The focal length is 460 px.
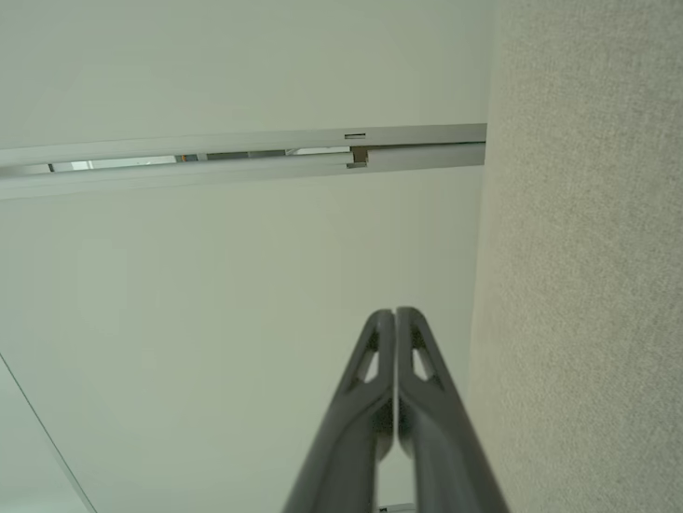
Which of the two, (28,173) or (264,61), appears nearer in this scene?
(264,61)

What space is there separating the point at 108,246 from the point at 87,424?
492 mm

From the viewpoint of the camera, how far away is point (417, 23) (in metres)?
0.703

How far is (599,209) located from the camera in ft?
0.790

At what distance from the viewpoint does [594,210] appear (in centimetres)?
24.5

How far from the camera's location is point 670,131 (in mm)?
185

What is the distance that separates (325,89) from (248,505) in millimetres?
1075

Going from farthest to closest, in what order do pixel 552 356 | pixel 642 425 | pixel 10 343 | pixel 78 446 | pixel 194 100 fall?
pixel 78 446 → pixel 10 343 → pixel 194 100 → pixel 552 356 → pixel 642 425

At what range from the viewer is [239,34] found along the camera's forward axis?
2.369 feet

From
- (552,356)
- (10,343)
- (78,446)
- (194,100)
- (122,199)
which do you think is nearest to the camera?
(552,356)

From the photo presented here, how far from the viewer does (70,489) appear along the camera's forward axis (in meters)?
1.161

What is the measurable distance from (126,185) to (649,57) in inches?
31.88

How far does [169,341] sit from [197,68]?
54.1 cm

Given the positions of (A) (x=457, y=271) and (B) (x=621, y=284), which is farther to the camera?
(A) (x=457, y=271)

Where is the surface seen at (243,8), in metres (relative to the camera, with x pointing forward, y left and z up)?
(0.704, 0.141, 0.361)

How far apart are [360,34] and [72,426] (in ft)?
3.491

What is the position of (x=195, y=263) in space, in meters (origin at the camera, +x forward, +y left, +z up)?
(0.898, 0.274, -0.015)

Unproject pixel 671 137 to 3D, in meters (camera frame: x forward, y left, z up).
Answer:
(0.185, -0.140, 0.051)

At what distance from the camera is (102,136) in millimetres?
803

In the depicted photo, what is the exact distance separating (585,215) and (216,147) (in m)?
0.670

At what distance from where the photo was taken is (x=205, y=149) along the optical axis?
0.808 metres

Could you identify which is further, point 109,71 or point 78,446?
point 78,446

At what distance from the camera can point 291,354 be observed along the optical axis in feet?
3.270
